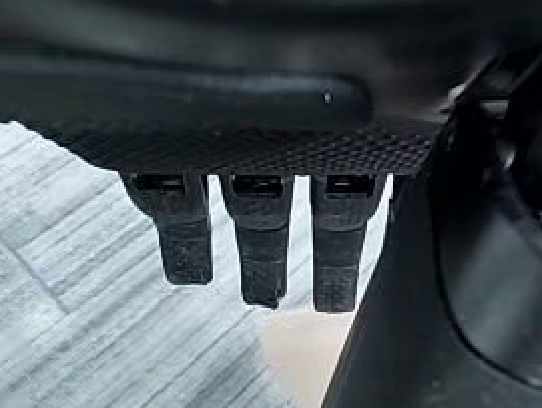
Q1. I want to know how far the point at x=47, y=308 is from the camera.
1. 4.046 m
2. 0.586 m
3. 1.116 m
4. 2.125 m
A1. 2

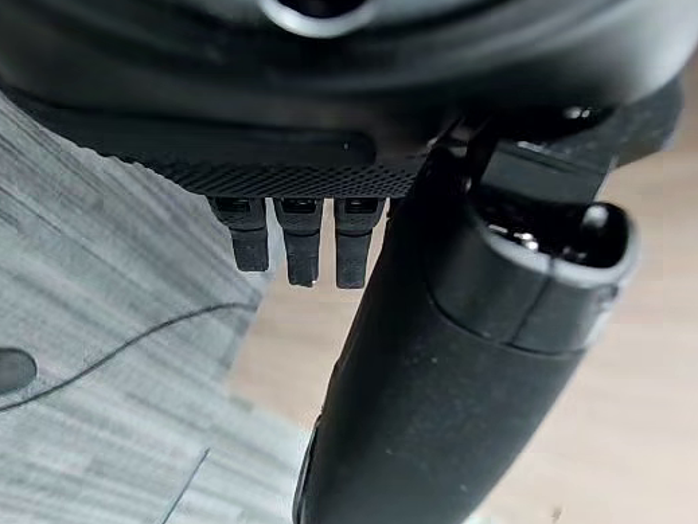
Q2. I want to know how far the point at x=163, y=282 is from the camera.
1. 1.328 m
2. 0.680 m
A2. 2

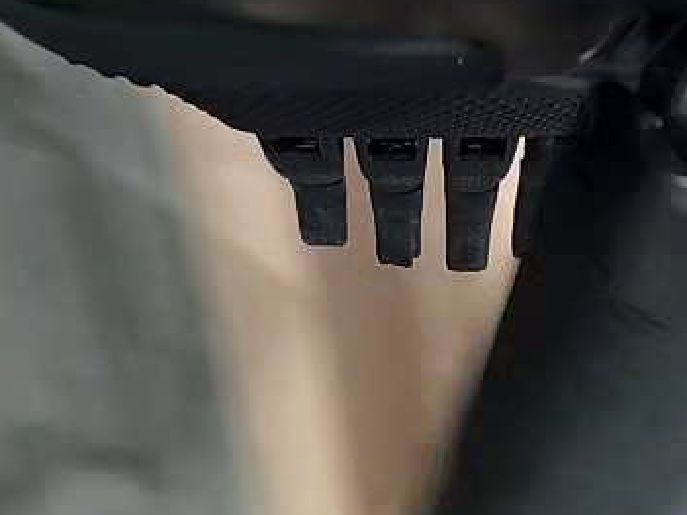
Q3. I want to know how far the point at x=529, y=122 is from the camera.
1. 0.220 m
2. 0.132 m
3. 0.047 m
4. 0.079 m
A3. 4

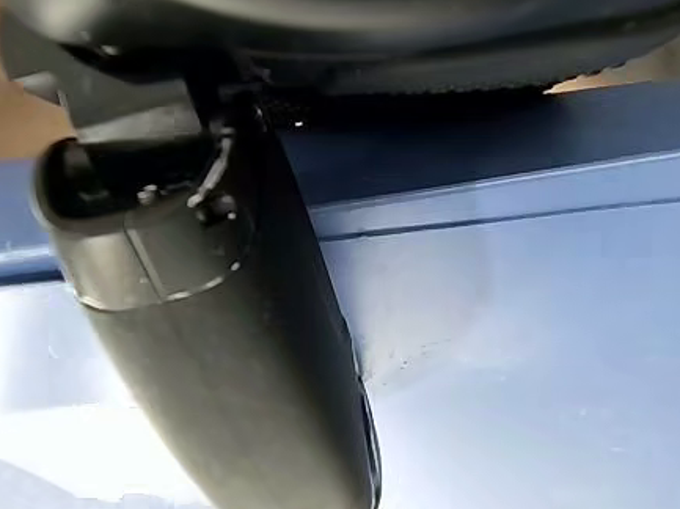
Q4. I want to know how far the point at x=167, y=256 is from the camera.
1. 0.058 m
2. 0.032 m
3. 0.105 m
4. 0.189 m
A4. 1

